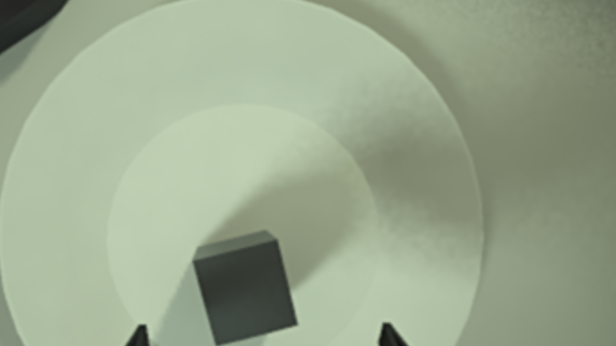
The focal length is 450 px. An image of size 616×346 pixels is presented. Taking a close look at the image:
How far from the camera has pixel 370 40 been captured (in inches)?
8.41

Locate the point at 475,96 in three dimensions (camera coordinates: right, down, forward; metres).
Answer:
(0.100, -0.045, 0.251)

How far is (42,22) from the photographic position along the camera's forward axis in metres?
0.200

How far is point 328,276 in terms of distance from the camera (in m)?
0.225

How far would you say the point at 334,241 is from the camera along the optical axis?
226 millimetres

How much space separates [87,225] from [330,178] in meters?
0.124

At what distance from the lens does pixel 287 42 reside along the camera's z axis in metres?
0.213

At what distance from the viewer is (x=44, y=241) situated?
186 millimetres

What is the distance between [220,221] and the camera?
21.5 cm

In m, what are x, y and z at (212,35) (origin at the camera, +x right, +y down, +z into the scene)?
(-0.045, -0.067, 0.205)

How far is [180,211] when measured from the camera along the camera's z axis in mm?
211
